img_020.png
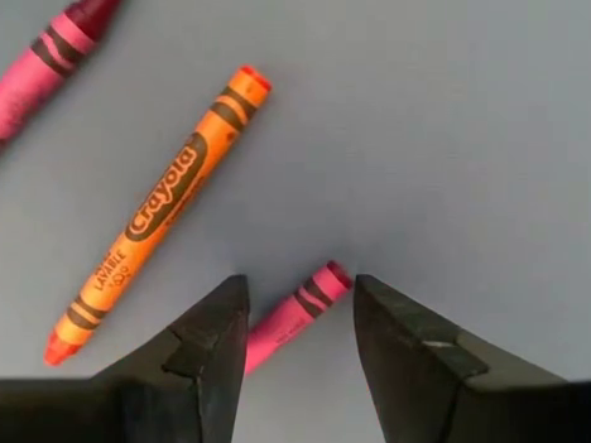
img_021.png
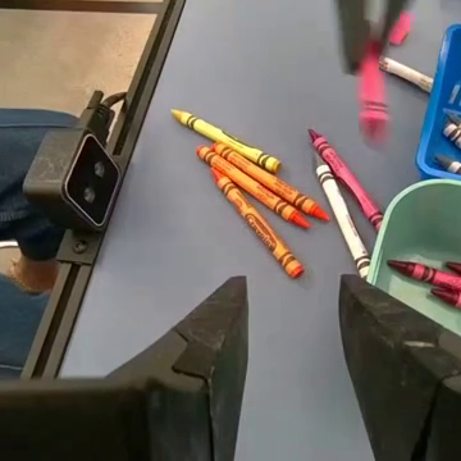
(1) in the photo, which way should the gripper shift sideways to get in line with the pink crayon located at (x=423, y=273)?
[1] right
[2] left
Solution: [1]
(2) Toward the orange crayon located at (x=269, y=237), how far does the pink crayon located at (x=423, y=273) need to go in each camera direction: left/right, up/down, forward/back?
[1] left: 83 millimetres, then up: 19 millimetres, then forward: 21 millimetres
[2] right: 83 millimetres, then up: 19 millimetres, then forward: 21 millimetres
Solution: [1]
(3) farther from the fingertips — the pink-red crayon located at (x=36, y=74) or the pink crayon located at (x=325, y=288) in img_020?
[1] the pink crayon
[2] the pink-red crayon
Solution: [2]
